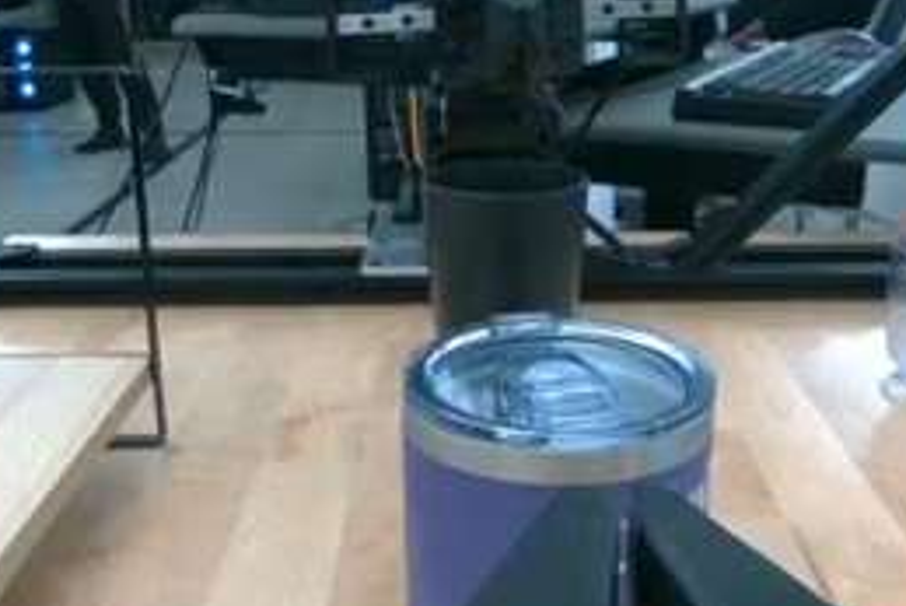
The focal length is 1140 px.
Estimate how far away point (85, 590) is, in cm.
43.3
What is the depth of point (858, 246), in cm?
82.0
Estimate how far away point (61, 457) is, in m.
0.44
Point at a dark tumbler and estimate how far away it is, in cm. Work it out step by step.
Location: (501, 201)
Opposite edges: (428, 246), (582, 246)
Span in pixels = 582 - 428 = 154 px
Physical span ≈ 6.8 cm
Depth = focal length × physical span / span in pixels = 1140 × 6.8 / 154 = 50.3 cm
